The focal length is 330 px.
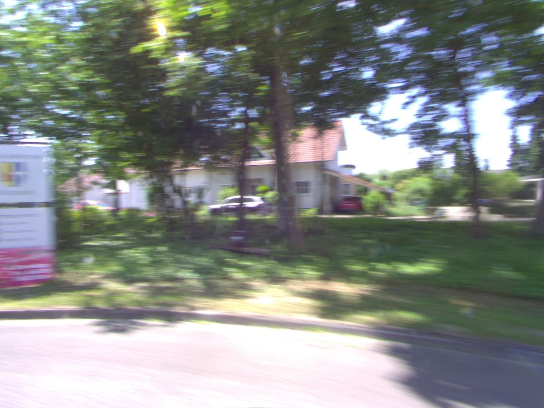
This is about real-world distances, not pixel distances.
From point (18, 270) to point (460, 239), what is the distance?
32.4 ft

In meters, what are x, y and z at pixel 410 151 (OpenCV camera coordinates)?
(5.17, -1.88, 12.85)

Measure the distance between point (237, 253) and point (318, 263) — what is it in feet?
8.08

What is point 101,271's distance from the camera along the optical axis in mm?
6580

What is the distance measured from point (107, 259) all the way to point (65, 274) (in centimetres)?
97

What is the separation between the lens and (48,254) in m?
6.10

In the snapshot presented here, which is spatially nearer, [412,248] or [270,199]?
[412,248]

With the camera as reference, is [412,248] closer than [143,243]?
Yes

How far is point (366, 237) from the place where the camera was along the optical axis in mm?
10129

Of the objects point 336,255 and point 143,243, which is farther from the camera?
point 143,243

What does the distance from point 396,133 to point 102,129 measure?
1211 cm

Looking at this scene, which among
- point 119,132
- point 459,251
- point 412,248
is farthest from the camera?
point 119,132

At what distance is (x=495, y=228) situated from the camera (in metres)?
10.9

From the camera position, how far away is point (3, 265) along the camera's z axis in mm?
5812

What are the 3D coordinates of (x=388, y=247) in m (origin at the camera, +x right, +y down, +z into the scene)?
(3.00, 1.07, 8.78)

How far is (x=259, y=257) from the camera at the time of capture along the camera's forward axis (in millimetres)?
7450

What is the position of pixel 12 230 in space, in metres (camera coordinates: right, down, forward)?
(-4.75, 0.47, 5.88)

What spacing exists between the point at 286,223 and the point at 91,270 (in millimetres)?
5350

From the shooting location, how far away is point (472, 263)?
5.97 m

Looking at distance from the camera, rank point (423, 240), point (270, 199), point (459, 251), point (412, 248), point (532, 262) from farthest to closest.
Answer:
point (270, 199)
point (423, 240)
point (412, 248)
point (459, 251)
point (532, 262)

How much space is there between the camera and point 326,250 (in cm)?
764

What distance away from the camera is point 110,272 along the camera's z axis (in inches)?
255

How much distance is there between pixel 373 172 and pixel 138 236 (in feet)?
216
